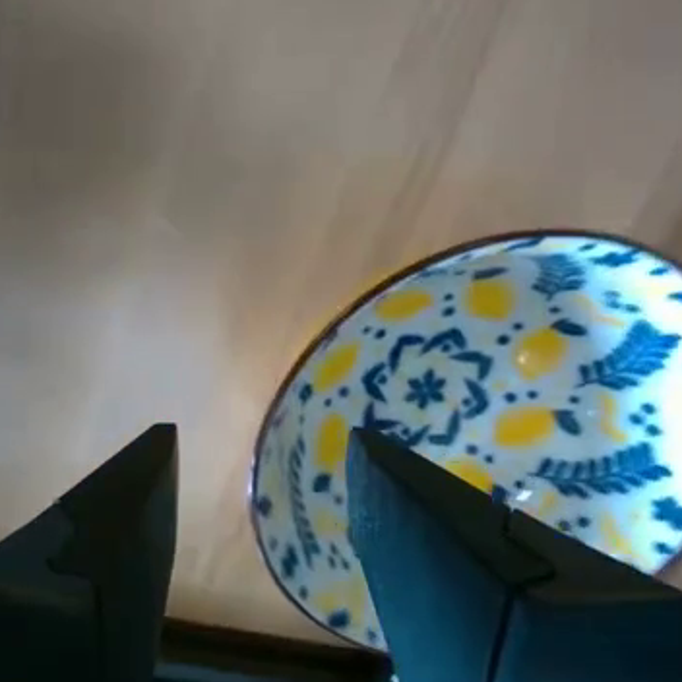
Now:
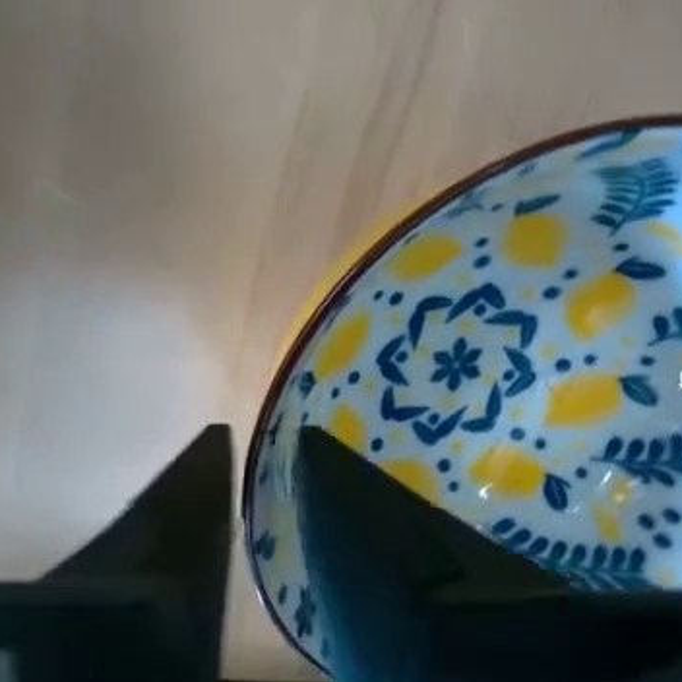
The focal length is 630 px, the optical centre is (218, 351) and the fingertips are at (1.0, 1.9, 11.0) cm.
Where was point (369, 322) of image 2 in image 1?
[357, 350]
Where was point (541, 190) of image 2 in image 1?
[492, 264]
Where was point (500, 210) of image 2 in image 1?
[462, 275]
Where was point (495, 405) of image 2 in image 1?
[454, 425]
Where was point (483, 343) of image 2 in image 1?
[447, 375]
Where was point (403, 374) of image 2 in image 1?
[383, 393]
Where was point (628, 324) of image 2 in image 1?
[561, 369]
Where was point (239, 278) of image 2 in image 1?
[285, 301]
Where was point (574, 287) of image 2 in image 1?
[520, 337]
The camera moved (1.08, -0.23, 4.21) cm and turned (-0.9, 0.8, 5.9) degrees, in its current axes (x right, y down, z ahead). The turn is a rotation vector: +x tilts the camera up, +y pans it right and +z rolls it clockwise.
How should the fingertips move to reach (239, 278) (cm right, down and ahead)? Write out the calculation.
Same point in image 1: (285, 301)
Lens distortion: small
Corrected for the turn = (285, 301) rotated by (0.9, -0.8, -5.9) degrees = (270, 285)
Shift in x = 270 - 239 = 31 px
Pixels from centre = 270 - 218 = 52 px
Depth = (focal length * move right - pixels from centre * move ahead) / shift = (630 * 1.08 - 52 * 4.21) / 31 = (680.4 - 218.92) / 31 = 461.48 / 31 = 14.9 cm
Right of the camera = (x - centre x) * depth / focal length = (239 - 218) * 14.9 / 630 = 0.5 cm
Down from the camera = (y - centre y) * depth / focal length = (278 - 351) * 14.9 / 630 = -1.7 cm
Offset = (right, down, depth) - fingertips = (0.5, -1.7, 14.9) - (1.0, 1.9, 11.0) = (-0.5, -3.6, 3.9) cm
If I closed now, would that point be between the fingertips? no
